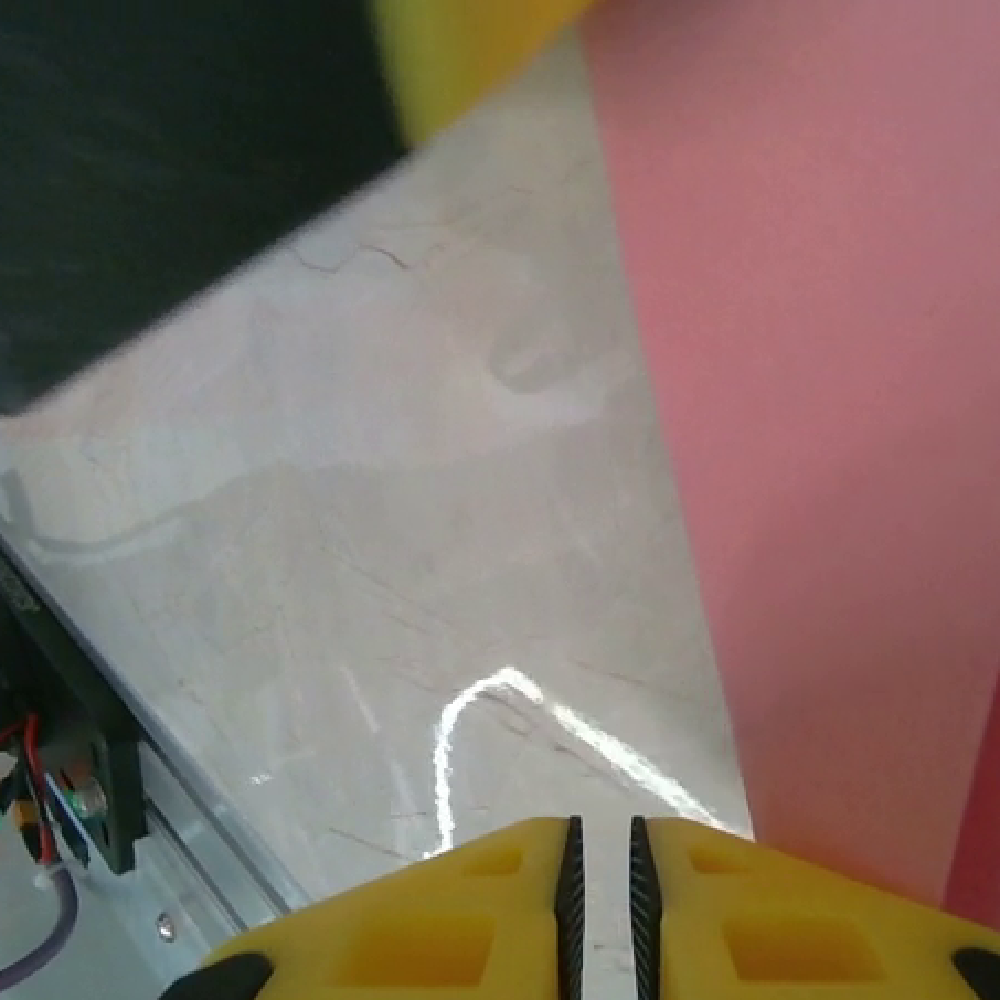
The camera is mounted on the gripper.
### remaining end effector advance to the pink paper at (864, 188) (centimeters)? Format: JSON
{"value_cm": 1.5}

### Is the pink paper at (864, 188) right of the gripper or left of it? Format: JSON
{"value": "right"}

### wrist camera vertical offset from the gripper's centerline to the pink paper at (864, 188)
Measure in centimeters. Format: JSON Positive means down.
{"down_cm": -6.6}

